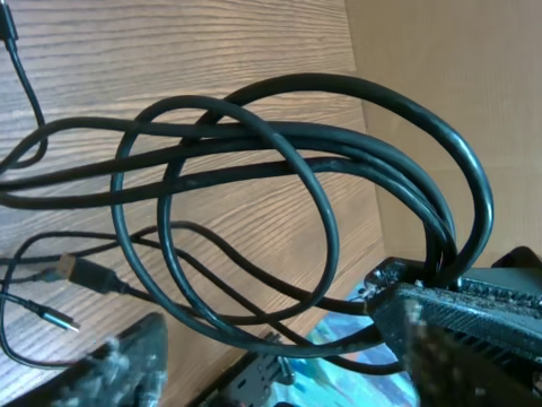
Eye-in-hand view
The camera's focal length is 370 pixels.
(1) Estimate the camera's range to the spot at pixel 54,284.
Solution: approximately 13.9 inches
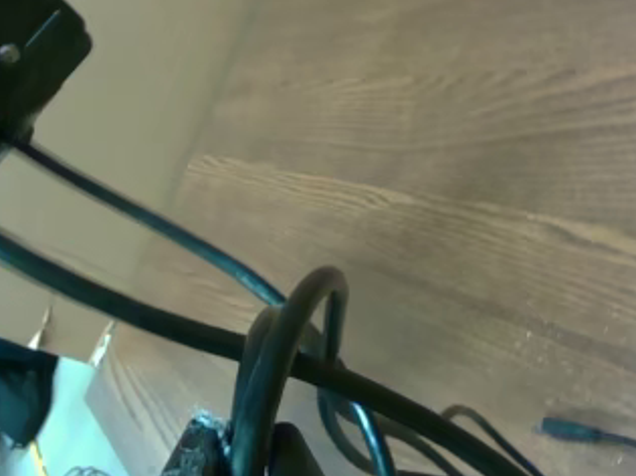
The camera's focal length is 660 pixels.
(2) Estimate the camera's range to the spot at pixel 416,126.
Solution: approximately 24.9 inches
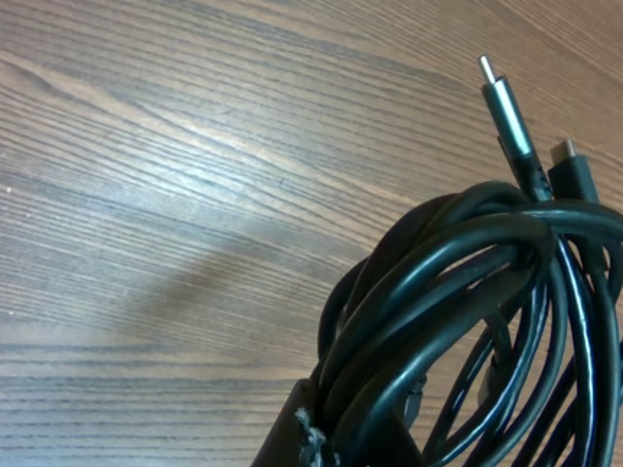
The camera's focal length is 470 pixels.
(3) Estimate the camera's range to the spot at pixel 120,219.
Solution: approximately 13.4 inches
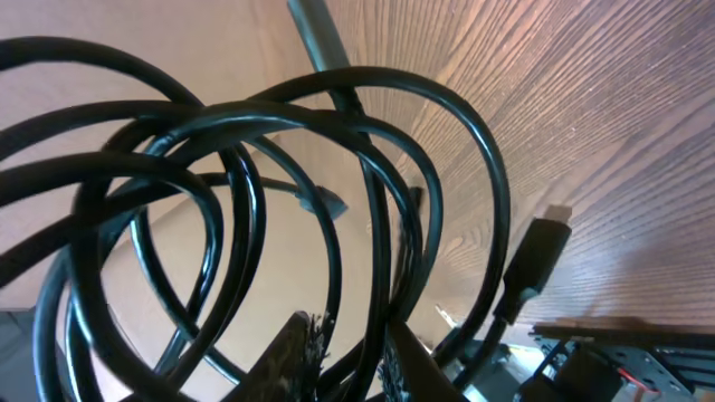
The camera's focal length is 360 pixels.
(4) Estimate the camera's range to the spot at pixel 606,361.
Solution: approximately 17.9 inches
